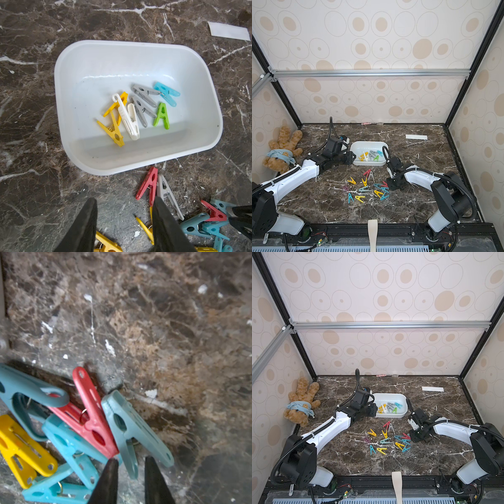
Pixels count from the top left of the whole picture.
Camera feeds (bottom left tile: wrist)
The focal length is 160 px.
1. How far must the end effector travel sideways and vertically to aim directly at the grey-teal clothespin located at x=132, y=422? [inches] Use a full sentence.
To center the grey-teal clothespin located at x=132, y=422 on the tool axis, the gripper moves 0.0 in to the right and 1.0 in up.
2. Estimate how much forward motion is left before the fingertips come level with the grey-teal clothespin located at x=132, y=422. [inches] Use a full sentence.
The forward distance from the fingertips along the tool axis to the grey-teal clothespin located at x=132, y=422 is 0.3 in.
